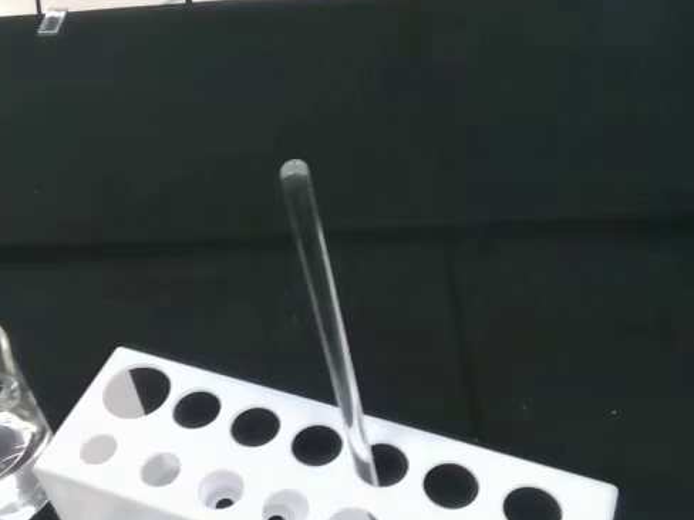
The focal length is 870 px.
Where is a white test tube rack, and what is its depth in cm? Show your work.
Location: (206, 512)
Endpoints: (44, 486), (612, 486)
Size in the image = 612 - 44 = 568 px
Physical size ≈ 23.3 cm
Depth = focal length · physical size / size in the image = 870 · 23.3 / 568 = 35.7 cm
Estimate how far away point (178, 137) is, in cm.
67.5
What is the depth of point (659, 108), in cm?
64.3
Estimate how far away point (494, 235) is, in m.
0.57
